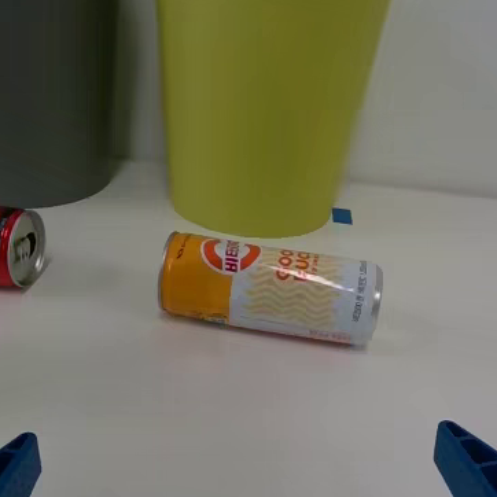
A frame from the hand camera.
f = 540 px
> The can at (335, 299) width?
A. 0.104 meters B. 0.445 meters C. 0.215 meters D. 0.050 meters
D
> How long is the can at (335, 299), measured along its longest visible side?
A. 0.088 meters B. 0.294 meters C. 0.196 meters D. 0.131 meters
D
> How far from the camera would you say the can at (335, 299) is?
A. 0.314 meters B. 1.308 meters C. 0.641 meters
A
